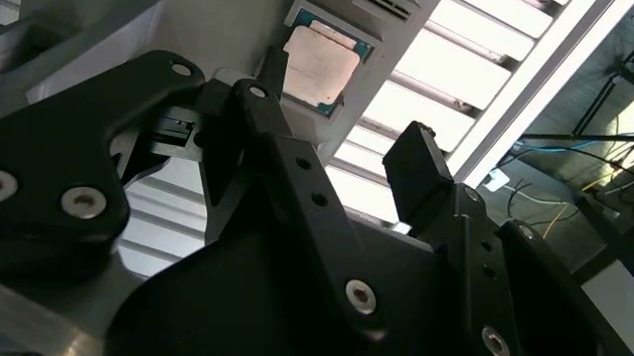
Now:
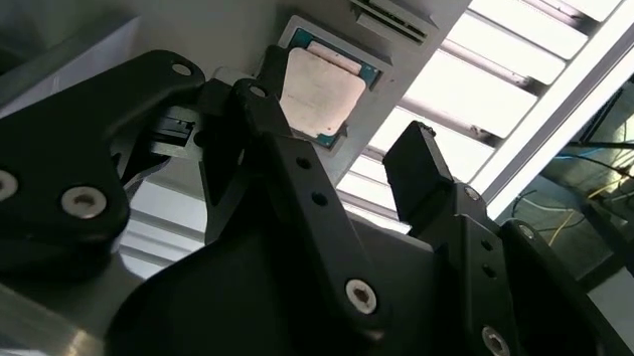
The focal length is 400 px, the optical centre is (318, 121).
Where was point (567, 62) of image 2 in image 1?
[535, 41]
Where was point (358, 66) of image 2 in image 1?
[353, 42]
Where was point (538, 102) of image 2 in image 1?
[512, 76]
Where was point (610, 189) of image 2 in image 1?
[603, 182]
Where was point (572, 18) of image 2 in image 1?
[539, 2]
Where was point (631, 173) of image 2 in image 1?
[624, 166]
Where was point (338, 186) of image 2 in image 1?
[335, 155]
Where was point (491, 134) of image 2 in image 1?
[472, 106]
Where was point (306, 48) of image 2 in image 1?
[308, 26]
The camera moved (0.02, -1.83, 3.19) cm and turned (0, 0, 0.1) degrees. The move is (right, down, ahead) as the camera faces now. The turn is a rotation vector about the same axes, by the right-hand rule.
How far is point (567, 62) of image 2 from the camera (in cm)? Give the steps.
Match in image 1: (535, 41)
Lens distortion: small
Without the rotation = (535, 41) rotated by (0, 0, -0.1) degrees = (535, 41)
Parallax in x = 535 - 567 = -32 px
Pixels from centre = 535 - 318 = 217 px
Depth = (focal length * move right - pixels from centre * move ahead) / parallax = (400 * 0.02 - 217 * 3.19) / (-32) = (8 - 692.23) / (-32) = -684.23 / (-32) = 21.4 cm
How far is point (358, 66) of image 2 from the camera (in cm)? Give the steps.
Match in image 1: (353, 42)
Lens distortion: small
Without the rotation = (353, 42) rotated by (0, 0, -0.1) degrees = (353, 42)
Parallax in y = 42 - 66 = -24 px
Pixels from centre = 42 - 121 = -79 px
Depth = (focal length * move down - pixels from centre * move ahead) / parallax = (400 * (-1.83) - (-79) * 3.19) / (-24) = (-732 - (-252.01)) / (-24) = -479.99 / (-24) = 20.0 cm
